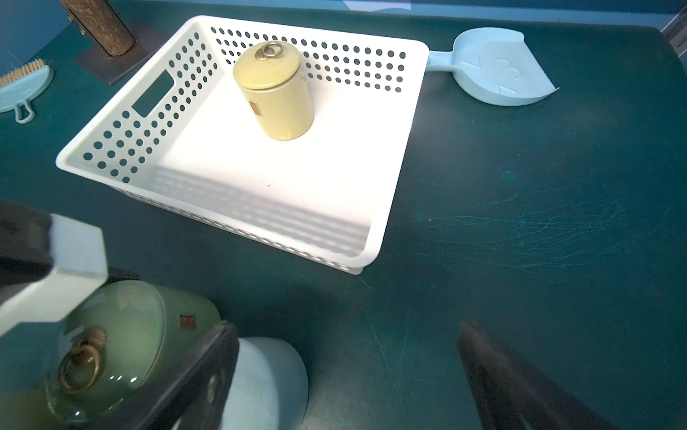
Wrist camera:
Compared with the point at (526, 204), is the point at (140, 339) farther from the camera?
a) No
b) Yes
=> a) No
Who's farther from the camera here, the point at (107, 351) or the point at (277, 59)?
a) the point at (277, 59)
b) the point at (107, 351)
=> a) the point at (277, 59)
How far is the yellow cylindrical tea canister at (274, 93) from me, looking through this camera?
a) 19 cm
b) 27 cm
c) 13 cm
=> b) 27 cm
Could you estimate how far the point at (164, 249) is from the camera?
a) 6 cm
b) 17 cm
c) 29 cm
d) 10 cm
=> c) 29 cm
How far off is the white perforated plastic basket at (149, 123) from whoever took this picture?
a) 17 cm
b) 9 cm
c) 31 cm
=> c) 31 cm
Estimate how far from the lens the point at (389, 289) is.
a) 37 cm
b) 25 cm
=> b) 25 cm
